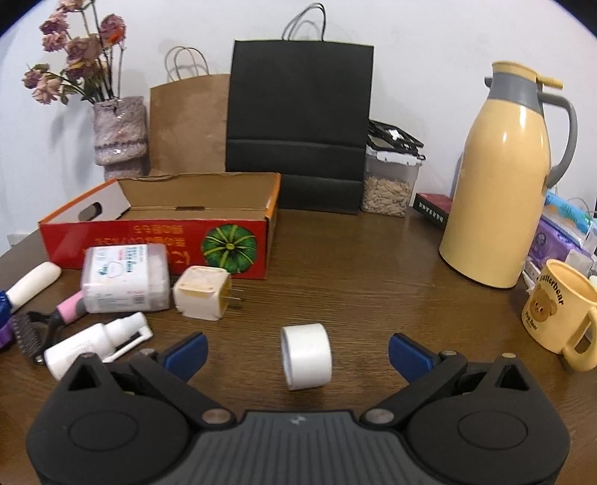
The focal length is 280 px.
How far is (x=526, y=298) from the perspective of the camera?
0.301 m

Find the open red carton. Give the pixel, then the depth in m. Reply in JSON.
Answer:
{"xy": [161, 238], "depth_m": 0.269}

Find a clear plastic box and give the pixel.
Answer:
[124, 278]

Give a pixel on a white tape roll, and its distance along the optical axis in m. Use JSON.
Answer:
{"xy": [306, 356], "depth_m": 0.165}

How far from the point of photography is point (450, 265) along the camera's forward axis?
1.204ft

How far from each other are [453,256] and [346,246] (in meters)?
0.158

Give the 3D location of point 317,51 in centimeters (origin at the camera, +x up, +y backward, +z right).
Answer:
(38.0, -37.2, 3.1)

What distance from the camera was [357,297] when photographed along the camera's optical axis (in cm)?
28.9

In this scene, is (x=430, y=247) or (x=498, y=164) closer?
(x=498, y=164)

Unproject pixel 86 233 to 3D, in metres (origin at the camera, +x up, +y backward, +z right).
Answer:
(0.044, -0.259, -0.255)

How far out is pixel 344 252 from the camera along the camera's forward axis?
373 millimetres

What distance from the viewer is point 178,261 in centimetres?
28.6

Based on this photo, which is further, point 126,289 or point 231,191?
point 231,191

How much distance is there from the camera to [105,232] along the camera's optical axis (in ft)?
0.855

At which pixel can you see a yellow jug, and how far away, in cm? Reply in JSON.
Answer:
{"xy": [500, 186], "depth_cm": 26.6}

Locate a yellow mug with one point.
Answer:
(560, 309)

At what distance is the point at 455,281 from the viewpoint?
0.330 m

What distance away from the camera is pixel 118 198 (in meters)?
0.442

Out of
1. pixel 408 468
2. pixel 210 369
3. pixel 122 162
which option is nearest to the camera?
pixel 408 468

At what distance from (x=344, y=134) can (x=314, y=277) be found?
0.282 m

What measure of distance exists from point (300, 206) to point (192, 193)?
0.667 ft

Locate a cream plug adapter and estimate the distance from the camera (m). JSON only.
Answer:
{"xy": [203, 293], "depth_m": 0.225}

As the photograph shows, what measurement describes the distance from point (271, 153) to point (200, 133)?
0.547 ft
